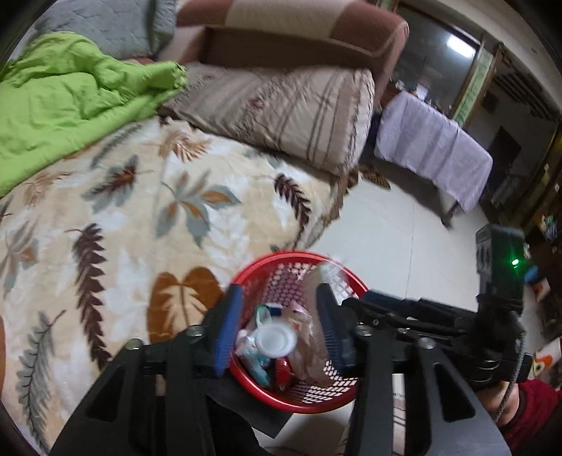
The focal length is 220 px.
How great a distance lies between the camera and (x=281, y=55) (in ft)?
1.77

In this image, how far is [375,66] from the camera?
0.42 meters

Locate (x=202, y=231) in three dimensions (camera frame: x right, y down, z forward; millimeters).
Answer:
(-109, -3, 288)

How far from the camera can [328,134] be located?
424 millimetres

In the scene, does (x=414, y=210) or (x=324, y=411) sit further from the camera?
(x=414, y=210)

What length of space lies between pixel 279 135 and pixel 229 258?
1.026 feet

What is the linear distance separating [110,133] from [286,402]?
2.310ft

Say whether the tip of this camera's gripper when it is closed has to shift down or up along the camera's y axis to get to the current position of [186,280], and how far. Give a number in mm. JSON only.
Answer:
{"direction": "down", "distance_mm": 21}

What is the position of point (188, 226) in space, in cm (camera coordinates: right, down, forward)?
(-12.9, -1.0, 28.6)

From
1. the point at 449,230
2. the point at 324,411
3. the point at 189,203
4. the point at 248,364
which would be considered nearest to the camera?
the point at 324,411

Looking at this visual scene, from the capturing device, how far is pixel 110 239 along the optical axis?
22.9 centimetres

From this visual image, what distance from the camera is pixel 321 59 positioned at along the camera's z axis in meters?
0.48

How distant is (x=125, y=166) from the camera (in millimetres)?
343

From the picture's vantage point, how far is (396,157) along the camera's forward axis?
4.940ft

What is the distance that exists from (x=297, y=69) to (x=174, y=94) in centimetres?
39.1

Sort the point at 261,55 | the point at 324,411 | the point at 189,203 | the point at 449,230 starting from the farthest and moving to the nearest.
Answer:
the point at 449,230
the point at 261,55
the point at 189,203
the point at 324,411

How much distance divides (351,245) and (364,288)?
0.76m

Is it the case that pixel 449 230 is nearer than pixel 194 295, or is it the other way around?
pixel 194 295

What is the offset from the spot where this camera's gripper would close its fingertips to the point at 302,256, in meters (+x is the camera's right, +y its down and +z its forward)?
(0.031, -0.003, 0.165)

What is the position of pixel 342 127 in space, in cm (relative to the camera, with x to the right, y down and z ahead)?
(13.8, -23.2, 41.8)

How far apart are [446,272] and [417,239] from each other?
0.32m

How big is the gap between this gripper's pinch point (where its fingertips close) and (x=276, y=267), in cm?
15.9

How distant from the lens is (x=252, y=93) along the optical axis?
0.50m

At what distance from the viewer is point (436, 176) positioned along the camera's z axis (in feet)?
4.54

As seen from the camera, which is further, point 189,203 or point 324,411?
point 189,203

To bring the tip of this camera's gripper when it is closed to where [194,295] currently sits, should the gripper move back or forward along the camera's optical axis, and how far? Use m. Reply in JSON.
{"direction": "forward", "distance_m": 0.100}

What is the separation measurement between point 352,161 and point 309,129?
0.12 metres
